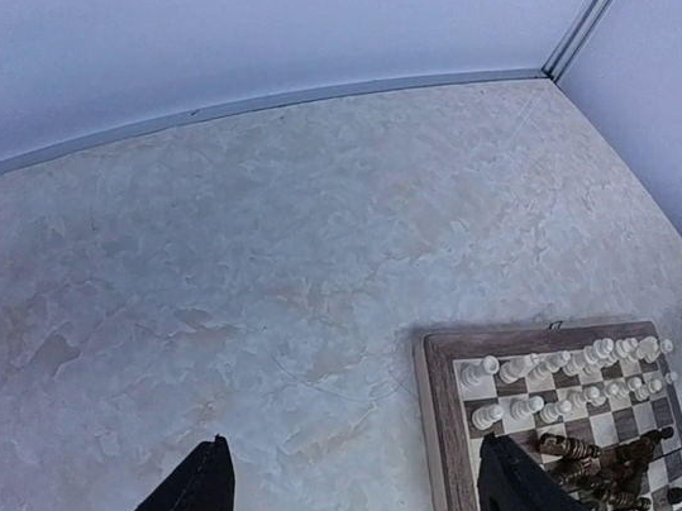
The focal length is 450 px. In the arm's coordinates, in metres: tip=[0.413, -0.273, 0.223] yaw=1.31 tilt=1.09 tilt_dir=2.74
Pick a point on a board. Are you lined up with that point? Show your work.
Board: at (610, 424)
Where the gripper would land if it went straight down: (271, 498)
Error right in the image: about 0.285 m
Error up in the image: about 0.042 m
Image right, in the arm's axes = (cos(yaw), sin(yaw)) = (cos(1.31), sin(1.31)) = (0.258, 0.966)
Image up, in the arm's axes = (-sin(yaw), cos(yaw)) = (-0.966, 0.258)
Move = error right * image right + error up * image up = 0.285 * (0.258, 0.966) + 0.042 * (-0.966, 0.258) = (0.033, 0.286) m
New position = tip + move = (0.413, -0.273) + (0.033, 0.286) = (0.446, 0.013) m
Distance to move = sqrt(0.033^2 + 0.286^2) = 0.288 m
Lined up (within 0.02 m)? 0.288 >= 0.02, so no
